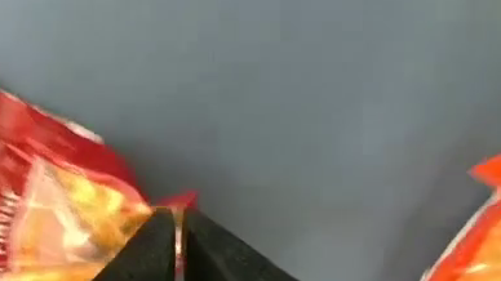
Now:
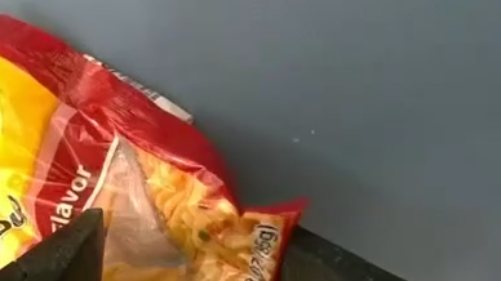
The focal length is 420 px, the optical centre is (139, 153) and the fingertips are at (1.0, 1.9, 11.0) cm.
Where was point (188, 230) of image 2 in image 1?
[112, 231]
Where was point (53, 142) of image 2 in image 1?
out of view
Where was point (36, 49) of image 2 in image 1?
out of view
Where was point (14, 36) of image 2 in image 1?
out of view
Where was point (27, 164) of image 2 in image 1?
out of view
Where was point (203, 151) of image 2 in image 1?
[115, 166]
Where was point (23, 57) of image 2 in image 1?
out of view
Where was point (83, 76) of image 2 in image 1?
[6, 112]
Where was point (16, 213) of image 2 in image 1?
out of view
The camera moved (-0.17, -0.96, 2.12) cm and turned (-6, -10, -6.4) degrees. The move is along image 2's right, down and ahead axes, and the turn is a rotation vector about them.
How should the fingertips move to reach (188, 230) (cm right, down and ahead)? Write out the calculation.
In image 1: (112, 231)
Lens distortion: small
Without the rotation = (112, 231) rotated by (6, 10, 6.4) degrees = (179, 187)
Shift in y = 187 - 230 = -43 px
Pixels from centre = 187 - 153 = 34 px
Depth = (focal length · move down - pixels from centre · move ahead) / shift = (420 · (-0.96) - 34 · 2.12) / (-43) = (-403.2 - 72.08) / (-43) = -475.28 / (-43) = 11.1 cm
Right of the camera = (x - centre x) · depth / focal length = (188 - 139) · 11.1 / 420 = 1.3 cm
Down from the camera = (y - centre y) · depth / focal length = (230 - 153) · 11.1 / 420 = 2.0 cm
Offset = (right, down, depth) - fingertips = (1.3, 2.0, 11.1) - (1.0, 1.9, 11.0) = (0.3, 0.1, 0.1) cm
Between the fingers? yes
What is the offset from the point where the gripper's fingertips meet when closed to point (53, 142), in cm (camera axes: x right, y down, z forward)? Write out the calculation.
In image 1: out of view, so can't triangulate
Estimated depth ≈ 12.0 cm
Right of the camera = (x - centre x) · depth / focal length = (53 - 139) · 12.0 / 420 = -2.5 cm
Down from the camera = (y - centre y) · depth / focal length = (142 - 153) · 12.0 / 420 = -0.3 cm
Offset = (right, down, depth) - fingertips = (-2.5, -0.3, 12.0) - (1.0, 1.9, 11.0) = (-3.5, -2.2, 1.0) cm
Between the fingers? no
